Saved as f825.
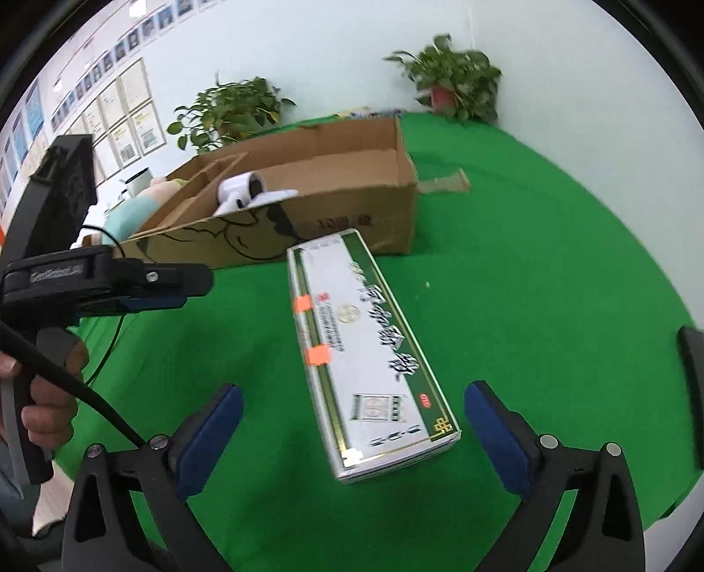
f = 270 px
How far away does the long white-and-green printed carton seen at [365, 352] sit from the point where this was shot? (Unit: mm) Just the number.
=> 147
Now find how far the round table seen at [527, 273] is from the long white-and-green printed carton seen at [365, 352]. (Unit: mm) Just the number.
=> 173
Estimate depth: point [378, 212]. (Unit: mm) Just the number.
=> 216
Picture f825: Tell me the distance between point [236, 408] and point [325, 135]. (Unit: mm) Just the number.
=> 540
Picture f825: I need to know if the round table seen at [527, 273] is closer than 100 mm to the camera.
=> nope
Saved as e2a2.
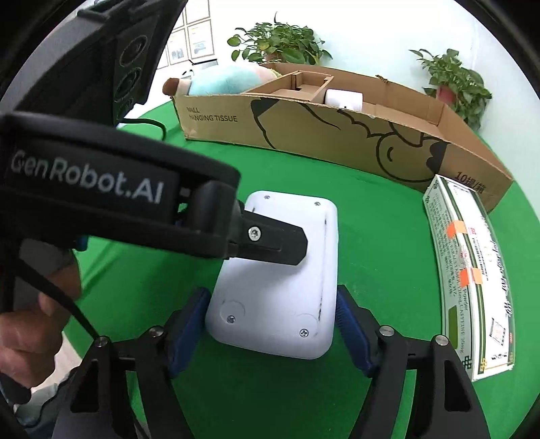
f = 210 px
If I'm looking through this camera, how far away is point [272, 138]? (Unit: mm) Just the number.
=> 220
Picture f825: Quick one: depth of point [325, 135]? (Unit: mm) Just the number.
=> 478
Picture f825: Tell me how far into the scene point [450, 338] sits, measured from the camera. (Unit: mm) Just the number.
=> 176
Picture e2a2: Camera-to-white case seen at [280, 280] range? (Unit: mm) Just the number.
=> 107
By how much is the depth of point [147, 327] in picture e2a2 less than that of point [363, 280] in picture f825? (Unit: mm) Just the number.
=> 73
